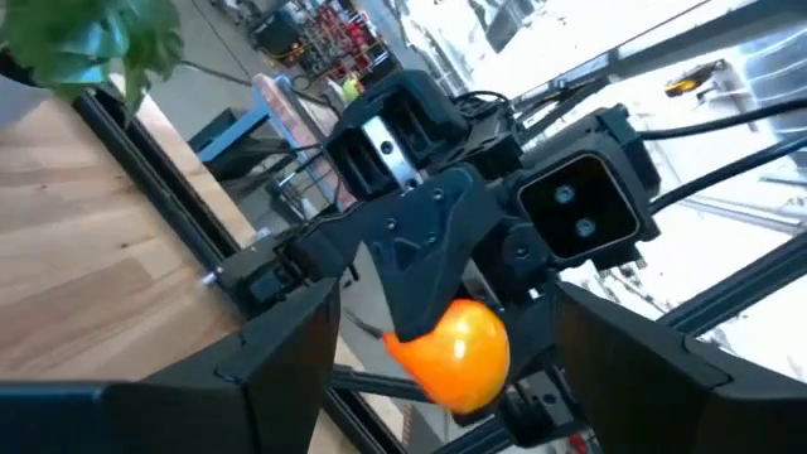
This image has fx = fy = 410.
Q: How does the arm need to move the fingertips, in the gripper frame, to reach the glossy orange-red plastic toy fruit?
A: 0.4 centimeters to the right; 1.9 centimeters down; 0.0 centimeters back
